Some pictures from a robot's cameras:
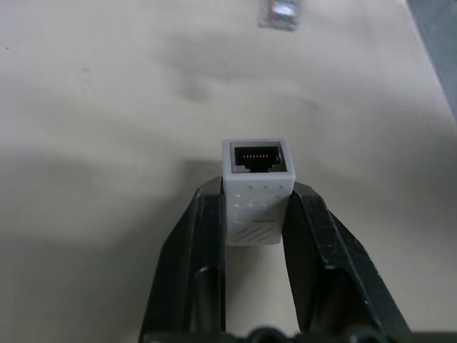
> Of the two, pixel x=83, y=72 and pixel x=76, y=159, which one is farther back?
Pixel x=83, y=72.
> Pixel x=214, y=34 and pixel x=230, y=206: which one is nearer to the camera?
Pixel x=230, y=206.
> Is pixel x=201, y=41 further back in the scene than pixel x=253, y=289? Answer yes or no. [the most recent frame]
Yes.
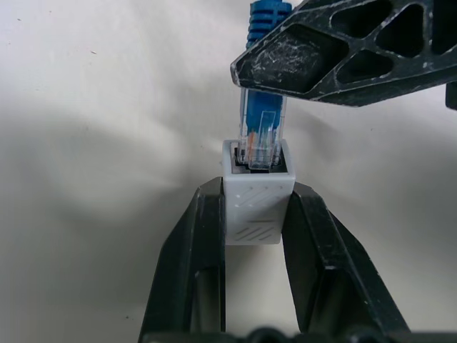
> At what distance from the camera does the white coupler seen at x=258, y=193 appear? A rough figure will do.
3 inches.
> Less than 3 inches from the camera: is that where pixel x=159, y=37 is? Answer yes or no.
No.
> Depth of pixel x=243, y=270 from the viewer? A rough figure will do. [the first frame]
4 inches.
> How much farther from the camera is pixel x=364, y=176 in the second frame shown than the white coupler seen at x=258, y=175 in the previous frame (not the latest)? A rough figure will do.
2 inches.
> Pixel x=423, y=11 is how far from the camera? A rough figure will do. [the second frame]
2 inches.
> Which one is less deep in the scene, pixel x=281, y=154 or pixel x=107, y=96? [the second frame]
Pixel x=281, y=154.
